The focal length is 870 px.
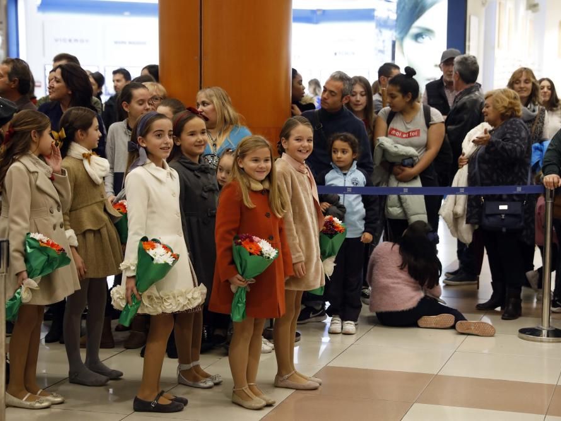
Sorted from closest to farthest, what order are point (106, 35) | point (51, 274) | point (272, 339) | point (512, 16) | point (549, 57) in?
point (51, 274), point (272, 339), point (106, 35), point (512, 16), point (549, 57)

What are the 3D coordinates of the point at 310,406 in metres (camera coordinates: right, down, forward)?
(0.16, 1.03, 4.58)

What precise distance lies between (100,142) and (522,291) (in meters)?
4.19

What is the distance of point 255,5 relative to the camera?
6.35 m

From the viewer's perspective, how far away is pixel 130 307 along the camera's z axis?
4272 millimetres

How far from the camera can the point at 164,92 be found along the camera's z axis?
6.42 metres

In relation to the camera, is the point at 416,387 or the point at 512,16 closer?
the point at 416,387

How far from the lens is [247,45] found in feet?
20.9

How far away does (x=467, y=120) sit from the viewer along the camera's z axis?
7.68 metres

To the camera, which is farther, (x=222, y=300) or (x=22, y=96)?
(x=22, y=96)

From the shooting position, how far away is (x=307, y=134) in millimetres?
4911

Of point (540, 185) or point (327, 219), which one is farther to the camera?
point (540, 185)

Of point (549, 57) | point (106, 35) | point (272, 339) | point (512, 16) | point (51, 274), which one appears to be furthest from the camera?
point (549, 57)

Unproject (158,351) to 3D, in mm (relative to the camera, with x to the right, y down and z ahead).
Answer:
(-624, 718, 4425)

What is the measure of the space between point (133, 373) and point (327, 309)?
194 centimetres

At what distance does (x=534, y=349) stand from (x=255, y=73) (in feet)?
9.11

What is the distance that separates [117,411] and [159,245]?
0.93 m

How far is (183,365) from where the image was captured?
4.91 meters

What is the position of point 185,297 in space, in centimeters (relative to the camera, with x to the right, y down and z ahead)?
(-48, 44, 440)

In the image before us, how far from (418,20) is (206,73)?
8.90 meters

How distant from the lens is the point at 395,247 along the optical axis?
21.9 feet

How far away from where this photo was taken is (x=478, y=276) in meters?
8.10

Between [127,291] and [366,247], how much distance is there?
3636 mm
